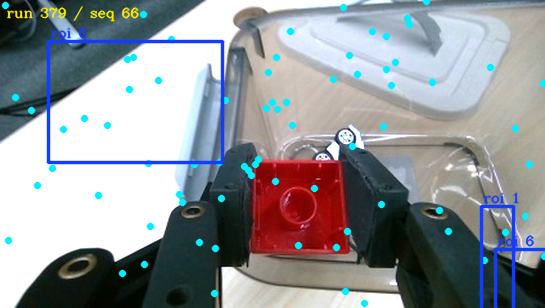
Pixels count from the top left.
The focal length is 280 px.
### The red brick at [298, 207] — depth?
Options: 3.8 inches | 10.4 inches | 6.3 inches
3.8 inches

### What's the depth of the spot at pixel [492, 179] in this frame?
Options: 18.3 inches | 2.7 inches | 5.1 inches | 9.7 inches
9.7 inches

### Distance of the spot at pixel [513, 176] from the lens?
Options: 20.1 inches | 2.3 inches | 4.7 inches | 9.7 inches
9.7 inches

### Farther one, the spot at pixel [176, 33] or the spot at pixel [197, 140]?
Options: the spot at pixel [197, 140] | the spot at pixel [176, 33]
the spot at pixel [176, 33]

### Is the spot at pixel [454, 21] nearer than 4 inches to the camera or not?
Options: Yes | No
No

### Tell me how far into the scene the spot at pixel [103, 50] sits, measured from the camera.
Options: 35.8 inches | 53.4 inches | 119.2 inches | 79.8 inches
53.4 inches

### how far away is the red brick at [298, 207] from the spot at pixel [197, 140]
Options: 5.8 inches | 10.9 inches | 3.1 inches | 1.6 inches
3.1 inches

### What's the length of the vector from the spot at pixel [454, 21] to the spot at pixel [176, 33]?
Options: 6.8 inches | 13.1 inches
13.1 inches

